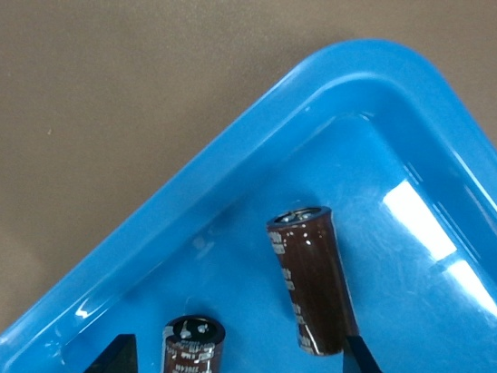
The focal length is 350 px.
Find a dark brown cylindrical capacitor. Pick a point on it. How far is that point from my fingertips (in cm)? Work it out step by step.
Where the fingertips would meet: pixel (240, 354), depth ≈ 16.4 cm
Dark brown cylindrical capacitor: pixel (193, 338), depth ≈ 16.9 cm
Forward = object depth - fingertip depth = 16.9 - 16.4 = 0.5 cm
Right of the fingertips ≈ -2.3 cm
Down from the fingertips ≈ -0.6 cm
Straight-line distance = sqrt(forward^2 + right^2 + down^2) = sqrt(0.5^2 + (-2.3)^2 + (-0.6)^2) = 2.4 cm
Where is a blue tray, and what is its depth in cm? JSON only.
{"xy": [363, 133], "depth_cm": 15.7}
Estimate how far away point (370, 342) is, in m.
0.181
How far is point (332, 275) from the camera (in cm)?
14.7
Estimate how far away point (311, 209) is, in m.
0.159
